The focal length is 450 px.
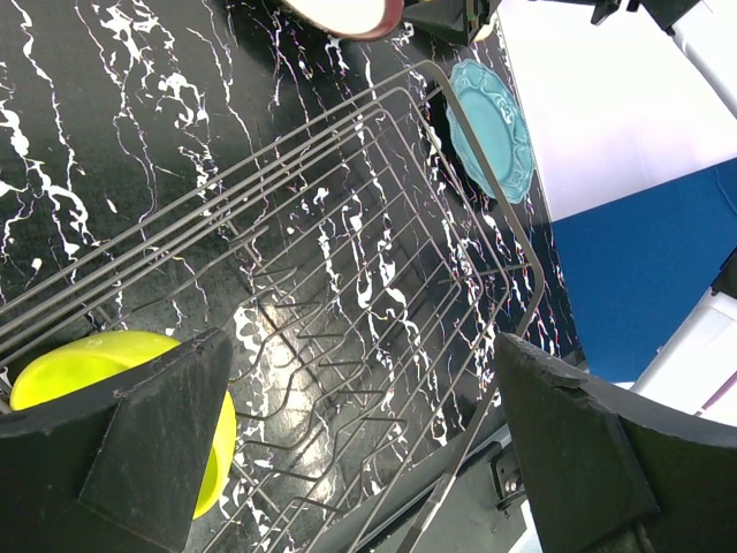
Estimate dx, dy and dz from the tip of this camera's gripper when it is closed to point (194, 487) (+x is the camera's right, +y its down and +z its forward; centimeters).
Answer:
(-4.4, 3.5, -3.4)

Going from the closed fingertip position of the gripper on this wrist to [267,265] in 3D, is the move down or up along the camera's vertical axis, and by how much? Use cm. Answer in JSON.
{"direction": "up", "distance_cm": 3.2}

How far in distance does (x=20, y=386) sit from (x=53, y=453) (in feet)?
0.61

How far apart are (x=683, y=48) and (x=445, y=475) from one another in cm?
38.2

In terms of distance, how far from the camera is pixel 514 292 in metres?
0.63

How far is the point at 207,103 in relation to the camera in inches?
14.44

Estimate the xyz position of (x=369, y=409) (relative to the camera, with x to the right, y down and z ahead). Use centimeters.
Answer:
(-0.1, 12.1, 42.3)

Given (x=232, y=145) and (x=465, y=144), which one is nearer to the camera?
(x=232, y=145)

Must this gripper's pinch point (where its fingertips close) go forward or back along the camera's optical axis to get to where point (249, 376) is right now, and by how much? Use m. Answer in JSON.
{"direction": "forward", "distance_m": 0.205}

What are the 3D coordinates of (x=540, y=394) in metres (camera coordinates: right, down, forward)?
(0.042, 0.028, 0.109)

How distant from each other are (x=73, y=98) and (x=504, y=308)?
51.8 centimetres

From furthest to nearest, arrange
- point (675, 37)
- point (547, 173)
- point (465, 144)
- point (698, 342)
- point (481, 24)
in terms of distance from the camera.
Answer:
point (547, 173) → point (465, 144) → point (481, 24) → point (698, 342) → point (675, 37)

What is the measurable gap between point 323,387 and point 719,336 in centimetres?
35.5

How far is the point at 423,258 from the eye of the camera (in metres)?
0.51

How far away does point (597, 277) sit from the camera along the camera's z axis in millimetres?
710

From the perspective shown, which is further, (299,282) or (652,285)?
(652,285)

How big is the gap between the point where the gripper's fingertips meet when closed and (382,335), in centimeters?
30.5

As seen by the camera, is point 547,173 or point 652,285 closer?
point 652,285

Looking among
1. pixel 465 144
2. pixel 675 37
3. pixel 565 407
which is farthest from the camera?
pixel 465 144

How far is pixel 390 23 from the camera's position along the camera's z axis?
0.48 metres

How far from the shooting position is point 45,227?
27.9 cm

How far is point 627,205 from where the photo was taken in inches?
25.97

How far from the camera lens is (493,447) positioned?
54.4 centimetres

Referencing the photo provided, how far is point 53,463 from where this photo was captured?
0.06 m

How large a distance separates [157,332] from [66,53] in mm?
200

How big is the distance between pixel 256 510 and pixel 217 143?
11.49 inches

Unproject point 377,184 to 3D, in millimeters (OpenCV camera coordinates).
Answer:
(7, -103, 484)
